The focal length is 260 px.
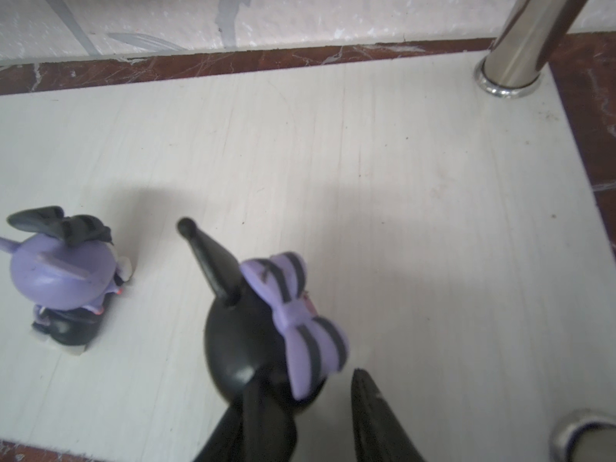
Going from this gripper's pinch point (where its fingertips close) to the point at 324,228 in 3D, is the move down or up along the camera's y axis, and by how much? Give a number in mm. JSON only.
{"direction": "up", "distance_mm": 52}

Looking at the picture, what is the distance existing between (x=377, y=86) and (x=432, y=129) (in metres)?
0.041

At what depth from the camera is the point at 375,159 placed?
0.133 metres

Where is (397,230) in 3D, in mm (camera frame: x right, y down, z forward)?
(40, 0, 118)

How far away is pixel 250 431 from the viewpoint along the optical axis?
6.0 centimetres

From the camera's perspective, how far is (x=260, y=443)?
6.0 centimetres

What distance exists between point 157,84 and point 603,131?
1.046 feet

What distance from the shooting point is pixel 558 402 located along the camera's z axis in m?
0.088

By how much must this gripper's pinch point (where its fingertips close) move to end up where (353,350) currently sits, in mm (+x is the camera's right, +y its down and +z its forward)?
(18, -7, 8)

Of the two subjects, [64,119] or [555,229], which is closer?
[555,229]

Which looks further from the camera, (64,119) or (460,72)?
(64,119)

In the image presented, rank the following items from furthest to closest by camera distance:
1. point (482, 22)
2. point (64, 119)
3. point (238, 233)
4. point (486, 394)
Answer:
point (482, 22) > point (64, 119) > point (238, 233) > point (486, 394)

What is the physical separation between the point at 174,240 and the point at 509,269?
0.500ft

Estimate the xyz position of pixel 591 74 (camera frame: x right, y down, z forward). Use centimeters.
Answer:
(22.3, -11.5, 20.8)

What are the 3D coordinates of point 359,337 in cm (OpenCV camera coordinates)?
(2.1, 4.0, 10.4)

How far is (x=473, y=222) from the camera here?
0.374 feet

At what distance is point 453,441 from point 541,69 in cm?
15.8

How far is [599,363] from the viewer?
9.0 cm

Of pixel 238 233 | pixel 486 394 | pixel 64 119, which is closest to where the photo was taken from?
pixel 486 394

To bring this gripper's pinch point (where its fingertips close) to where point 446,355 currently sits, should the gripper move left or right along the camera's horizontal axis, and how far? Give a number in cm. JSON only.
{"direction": "right", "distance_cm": 5.2}

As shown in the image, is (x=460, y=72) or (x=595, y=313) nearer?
(x=595, y=313)

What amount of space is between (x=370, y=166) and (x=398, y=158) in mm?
14

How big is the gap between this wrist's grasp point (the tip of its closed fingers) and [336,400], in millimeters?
14

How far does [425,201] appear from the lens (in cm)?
12.1

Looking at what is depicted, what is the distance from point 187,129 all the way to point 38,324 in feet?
0.380

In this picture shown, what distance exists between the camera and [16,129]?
18.7cm

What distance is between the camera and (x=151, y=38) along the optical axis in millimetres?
326
